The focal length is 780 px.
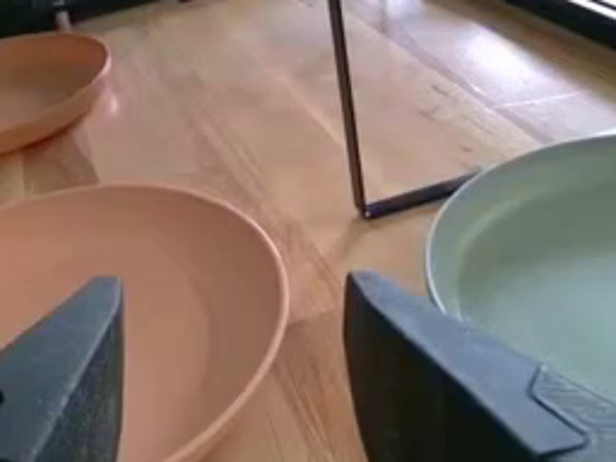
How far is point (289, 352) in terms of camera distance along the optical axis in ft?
1.052

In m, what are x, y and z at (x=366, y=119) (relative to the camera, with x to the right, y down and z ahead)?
(0.033, -0.067, 0.473)

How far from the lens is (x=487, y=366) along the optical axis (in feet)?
0.268

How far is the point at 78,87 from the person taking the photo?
0.557 meters

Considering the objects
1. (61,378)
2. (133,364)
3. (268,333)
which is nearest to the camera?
(61,378)

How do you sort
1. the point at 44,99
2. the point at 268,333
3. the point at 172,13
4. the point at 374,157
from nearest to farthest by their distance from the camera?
1. the point at 268,333
2. the point at 374,157
3. the point at 44,99
4. the point at 172,13

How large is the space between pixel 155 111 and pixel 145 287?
0.189 metres

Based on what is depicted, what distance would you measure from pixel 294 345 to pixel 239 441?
51 millimetres

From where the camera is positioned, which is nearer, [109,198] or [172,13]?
[109,198]

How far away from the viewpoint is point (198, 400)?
29.8cm

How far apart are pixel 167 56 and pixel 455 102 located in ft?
0.763

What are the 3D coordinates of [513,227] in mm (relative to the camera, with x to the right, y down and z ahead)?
(90, -2, 373)

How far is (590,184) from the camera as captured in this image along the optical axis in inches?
15.40

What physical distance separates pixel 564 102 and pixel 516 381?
410 millimetres

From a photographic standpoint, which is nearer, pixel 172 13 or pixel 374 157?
pixel 374 157

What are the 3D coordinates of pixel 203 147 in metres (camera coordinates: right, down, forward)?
(-0.063, -0.050, 0.465)

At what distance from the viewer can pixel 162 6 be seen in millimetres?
692

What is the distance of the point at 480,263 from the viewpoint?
35.4 centimetres

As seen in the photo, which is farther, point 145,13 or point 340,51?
point 145,13

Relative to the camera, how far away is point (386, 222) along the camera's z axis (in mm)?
385

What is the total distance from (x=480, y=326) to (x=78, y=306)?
0.250 meters

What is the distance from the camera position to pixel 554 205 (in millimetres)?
381
